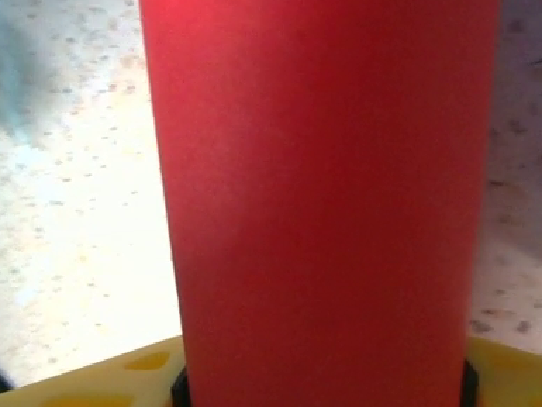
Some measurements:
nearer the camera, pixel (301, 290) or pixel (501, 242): Pixel (301, 290)
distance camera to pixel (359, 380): 70 millimeters
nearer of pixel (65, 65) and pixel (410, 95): Pixel (410, 95)
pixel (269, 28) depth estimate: 54 millimeters
